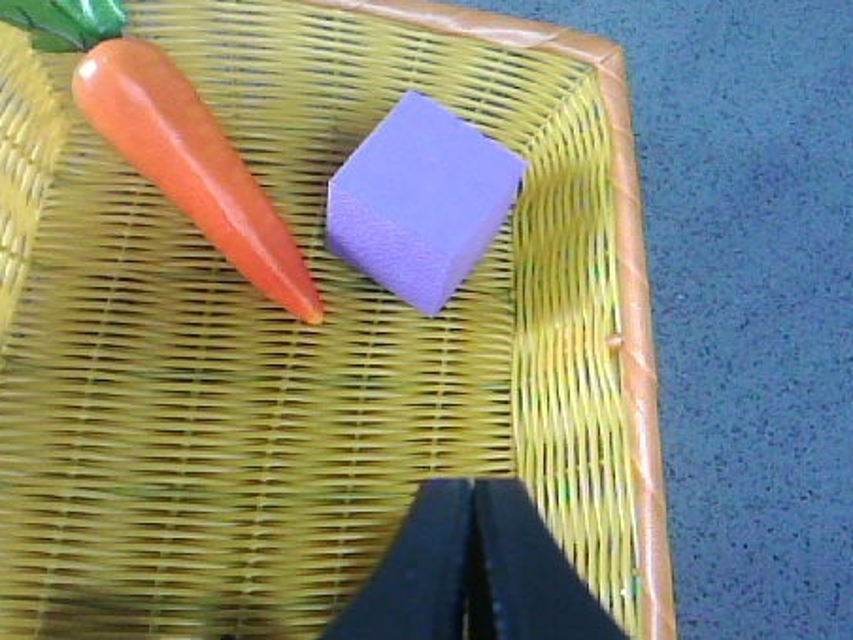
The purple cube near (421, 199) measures 6.7 cm across.
